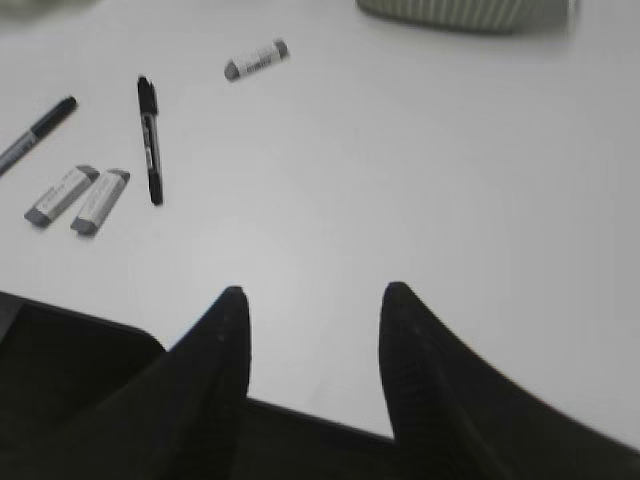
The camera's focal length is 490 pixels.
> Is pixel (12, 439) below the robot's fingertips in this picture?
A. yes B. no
A.
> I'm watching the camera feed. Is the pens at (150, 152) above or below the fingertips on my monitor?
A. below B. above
B.
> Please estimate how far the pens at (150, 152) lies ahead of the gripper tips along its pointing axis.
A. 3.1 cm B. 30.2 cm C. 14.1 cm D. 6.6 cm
B.
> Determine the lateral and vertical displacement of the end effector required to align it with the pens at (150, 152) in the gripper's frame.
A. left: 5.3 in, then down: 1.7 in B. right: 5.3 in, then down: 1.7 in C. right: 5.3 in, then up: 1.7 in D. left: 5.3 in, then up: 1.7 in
A.
